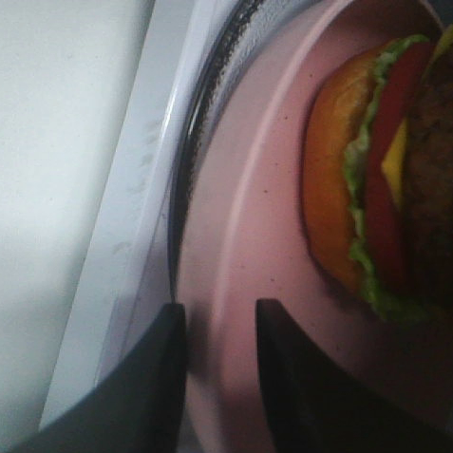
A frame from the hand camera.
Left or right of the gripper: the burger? right
